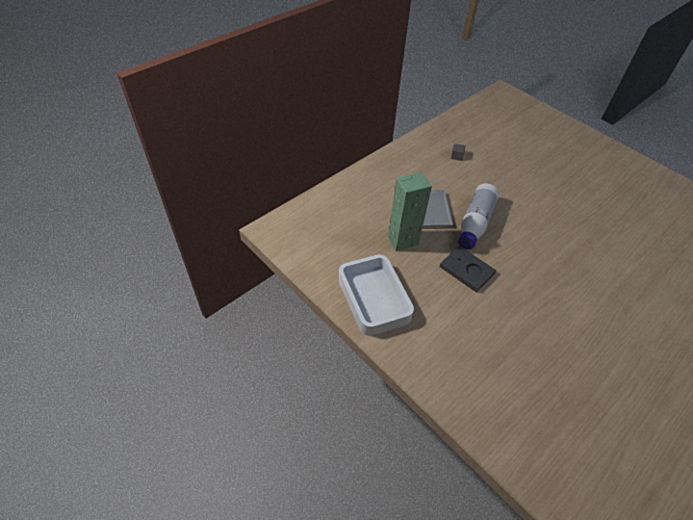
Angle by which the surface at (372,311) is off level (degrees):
0
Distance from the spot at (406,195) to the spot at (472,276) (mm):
180
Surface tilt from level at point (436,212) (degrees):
0
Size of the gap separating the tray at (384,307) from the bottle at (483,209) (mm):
133
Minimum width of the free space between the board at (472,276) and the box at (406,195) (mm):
55
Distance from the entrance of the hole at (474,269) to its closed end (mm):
5
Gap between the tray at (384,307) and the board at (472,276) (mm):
87
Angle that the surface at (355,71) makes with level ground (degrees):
90
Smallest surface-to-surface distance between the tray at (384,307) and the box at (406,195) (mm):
40
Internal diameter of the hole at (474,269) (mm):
27
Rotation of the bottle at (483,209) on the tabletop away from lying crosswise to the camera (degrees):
65
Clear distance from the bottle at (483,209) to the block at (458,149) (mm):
106
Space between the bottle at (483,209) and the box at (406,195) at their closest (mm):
64
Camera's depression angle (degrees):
51
